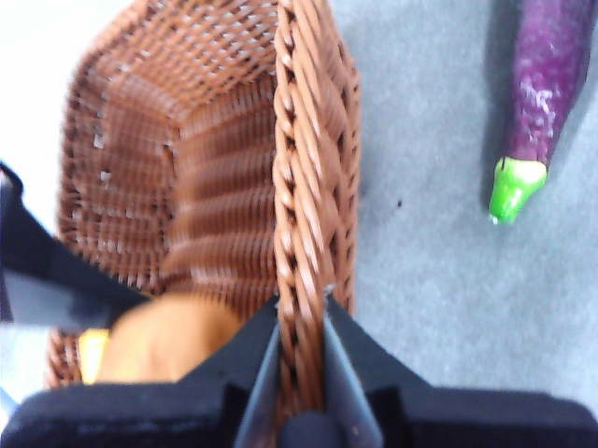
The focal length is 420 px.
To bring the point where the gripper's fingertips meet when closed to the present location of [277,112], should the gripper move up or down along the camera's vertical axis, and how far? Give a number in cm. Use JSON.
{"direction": "up", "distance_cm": 5.9}

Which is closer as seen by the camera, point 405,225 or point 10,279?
point 10,279

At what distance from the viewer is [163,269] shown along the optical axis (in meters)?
0.270

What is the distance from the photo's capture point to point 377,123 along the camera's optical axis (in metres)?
0.266

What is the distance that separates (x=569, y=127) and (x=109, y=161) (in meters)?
0.266

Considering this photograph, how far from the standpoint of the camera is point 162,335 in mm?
187

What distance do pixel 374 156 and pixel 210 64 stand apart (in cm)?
11.3

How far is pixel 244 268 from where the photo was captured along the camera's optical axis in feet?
0.726

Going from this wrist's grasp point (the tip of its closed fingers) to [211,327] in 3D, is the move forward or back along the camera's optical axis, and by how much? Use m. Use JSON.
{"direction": "forward", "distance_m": 0.058}

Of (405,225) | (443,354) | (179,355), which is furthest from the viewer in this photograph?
(405,225)

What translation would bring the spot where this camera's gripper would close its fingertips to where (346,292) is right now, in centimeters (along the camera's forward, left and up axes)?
(1.9, -1.5, 0.0)

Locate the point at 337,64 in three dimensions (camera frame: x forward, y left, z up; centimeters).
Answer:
(15.3, -1.1, 5.7)

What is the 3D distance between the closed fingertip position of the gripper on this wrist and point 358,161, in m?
0.069

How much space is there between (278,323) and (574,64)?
185 mm

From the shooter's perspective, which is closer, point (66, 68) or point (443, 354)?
point (443, 354)

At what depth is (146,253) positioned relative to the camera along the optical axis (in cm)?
27.0

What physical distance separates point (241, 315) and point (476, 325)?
0.121m

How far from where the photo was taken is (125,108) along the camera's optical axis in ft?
0.903

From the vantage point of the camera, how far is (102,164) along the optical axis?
0.267 meters

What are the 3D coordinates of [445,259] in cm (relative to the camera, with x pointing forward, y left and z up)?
(23.2, -7.6, -2.0)

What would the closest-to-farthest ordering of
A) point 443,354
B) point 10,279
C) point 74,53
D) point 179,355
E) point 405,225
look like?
point 10,279 < point 179,355 < point 443,354 < point 405,225 < point 74,53

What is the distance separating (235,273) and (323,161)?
0.119 m

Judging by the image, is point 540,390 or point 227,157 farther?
point 227,157

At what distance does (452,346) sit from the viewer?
22.3 centimetres

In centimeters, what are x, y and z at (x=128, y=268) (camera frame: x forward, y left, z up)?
(26.0, 10.9, -2.8)

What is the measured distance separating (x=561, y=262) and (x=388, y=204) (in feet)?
0.307

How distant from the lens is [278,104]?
128mm
